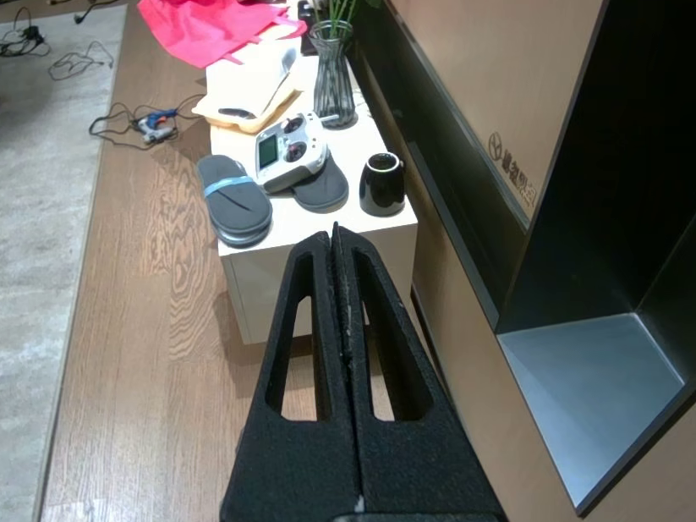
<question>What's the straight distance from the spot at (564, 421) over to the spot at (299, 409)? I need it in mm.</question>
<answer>591 millimetres</answer>
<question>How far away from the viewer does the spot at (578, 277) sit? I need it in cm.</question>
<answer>87.4 centimetres</answer>
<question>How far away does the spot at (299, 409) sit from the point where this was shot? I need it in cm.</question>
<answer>121.1 centimetres</answer>
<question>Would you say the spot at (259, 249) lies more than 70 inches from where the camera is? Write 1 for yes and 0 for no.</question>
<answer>0</answer>
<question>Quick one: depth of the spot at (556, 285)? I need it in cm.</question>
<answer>87.2 centimetres</answer>
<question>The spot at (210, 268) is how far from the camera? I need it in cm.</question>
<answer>149.5 centimetres</answer>
